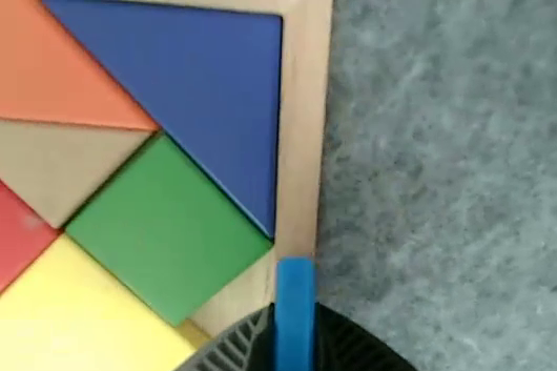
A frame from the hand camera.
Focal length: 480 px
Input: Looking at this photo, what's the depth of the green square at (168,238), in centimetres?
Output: 11.3 cm.
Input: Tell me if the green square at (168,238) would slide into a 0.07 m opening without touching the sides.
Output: Yep.
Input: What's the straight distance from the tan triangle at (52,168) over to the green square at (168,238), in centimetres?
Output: 2.8 cm.
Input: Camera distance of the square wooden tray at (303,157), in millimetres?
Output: 106 mm.
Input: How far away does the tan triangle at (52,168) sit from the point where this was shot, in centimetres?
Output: 10.5 cm.
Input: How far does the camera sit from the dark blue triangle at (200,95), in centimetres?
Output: 9.9 cm.
